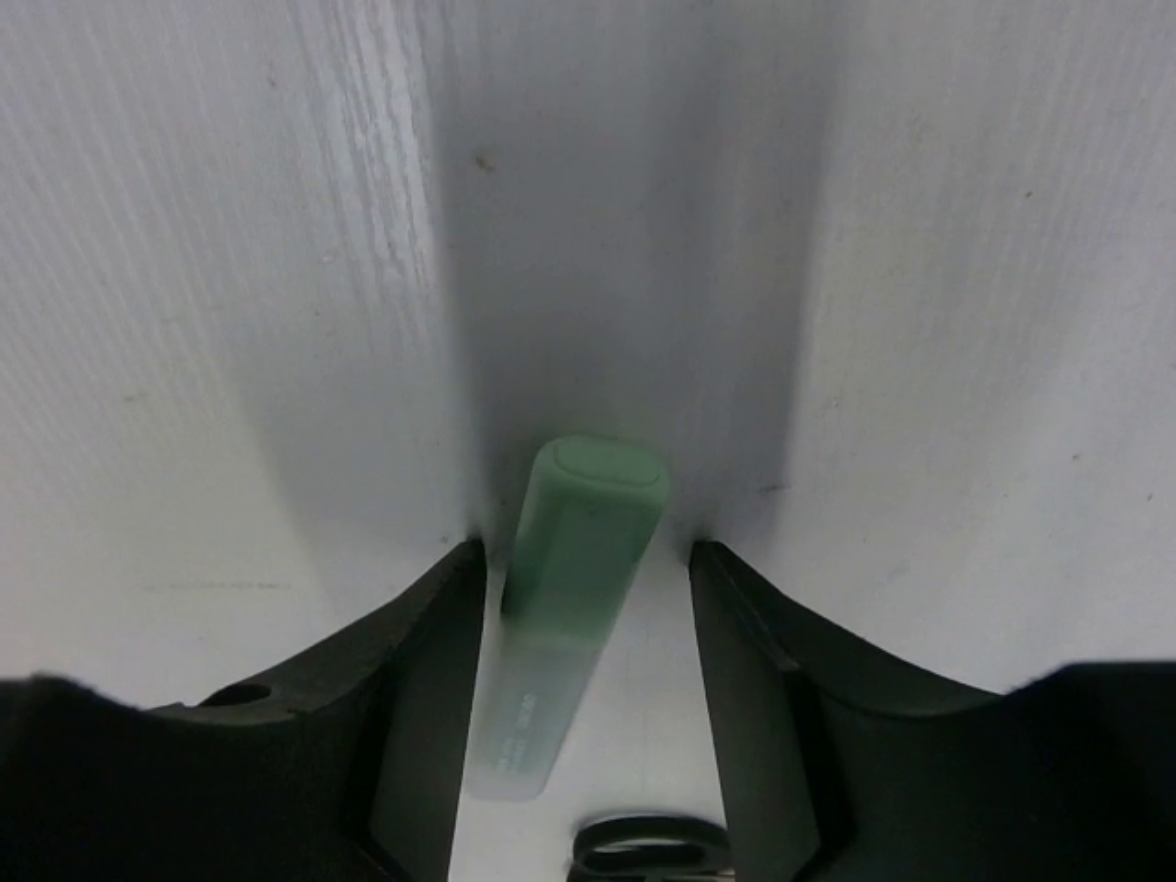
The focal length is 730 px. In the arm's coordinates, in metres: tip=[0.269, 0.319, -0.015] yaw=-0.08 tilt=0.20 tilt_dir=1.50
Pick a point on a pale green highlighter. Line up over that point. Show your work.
Pale green highlighter: pixel (570, 572)
Where the gripper would land: (587, 559)
Offset right in the image ≈ -0.002 m
Offset up in the image ≈ 0.013 m
Image right, in the arm's axes = (cos(yaw), sin(yaw)) = (cos(-0.08), sin(-0.08)) = (0.997, -0.080)
Image up, in the arm's axes = (-sin(yaw), cos(yaw)) = (0.080, 0.997)
Move = offset right * image right + offset up * image up = -0.002 * (0.997, -0.080) + 0.013 * (0.080, 0.997) = (-0.001, 0.013) m
Goal = tip + move = (0.269, 0.319) + (-0.001, 0.013) = (0.268, 0.332) m
Length of the move = sqrt((-0.001)^2 + 0.013^2) = 0.013 m
Lined up already (within 0.02 m)? 0.013 < 0.02, so yes
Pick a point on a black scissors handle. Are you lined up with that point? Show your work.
Black scissors handle: pixel (644, 848)
Where the gripper would land: (587, 559)
Offset right in the image ≈ 0.016 m
Offset up in the image ≈ -0.126 m
Image right, in the arm's axes = (cos(yaw), sin(yaw)) = (cos(-0.08), sin(-0.08)) = (0.997, -0.080)
Image up, in the arm's axes = (-sin(yaw), cos(yaw)) = (0.080, 0.997)
Move = offset right * image right + offset up * image up = 0.016 * (0.997, -0.080) + (-0.126) * (0.080, 0.997) = (0.006, -0.127) m
Goal = tip + move = (0.269, 0.319) + (0.006, -0.127) = (0.275, 0.192) m
Length of the move = sqrt(0.006^2 + (-0.127)^2) = 0.127 m
Lined up (within 0.02 m)? 0.127 >= 0.02, so no
